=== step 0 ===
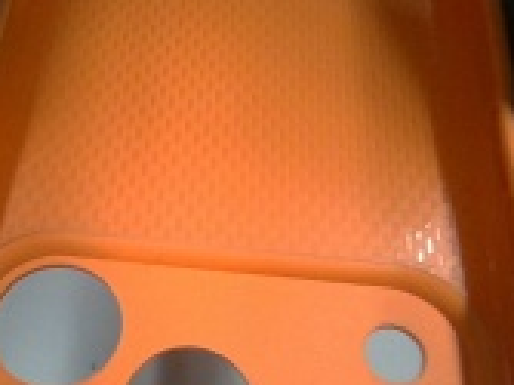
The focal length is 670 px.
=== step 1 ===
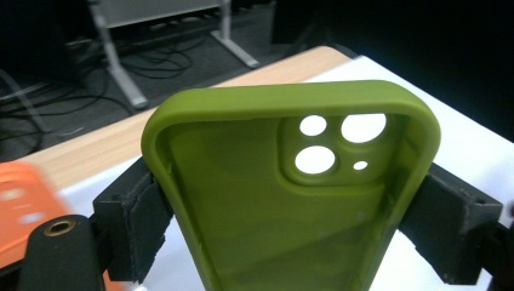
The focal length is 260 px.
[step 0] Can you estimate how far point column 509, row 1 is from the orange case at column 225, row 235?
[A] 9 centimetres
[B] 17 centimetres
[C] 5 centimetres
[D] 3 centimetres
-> [C] 5 centimetres
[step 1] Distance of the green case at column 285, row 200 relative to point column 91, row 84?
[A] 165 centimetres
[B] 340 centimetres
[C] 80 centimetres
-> [A] 165 centimetres
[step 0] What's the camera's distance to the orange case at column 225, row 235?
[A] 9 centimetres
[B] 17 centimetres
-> [A] 9 centimetres
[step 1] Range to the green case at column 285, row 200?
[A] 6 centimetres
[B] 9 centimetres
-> [B] 9 centimetres
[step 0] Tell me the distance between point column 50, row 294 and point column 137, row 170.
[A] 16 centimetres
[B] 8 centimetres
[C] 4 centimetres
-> [B] 8 centimetres
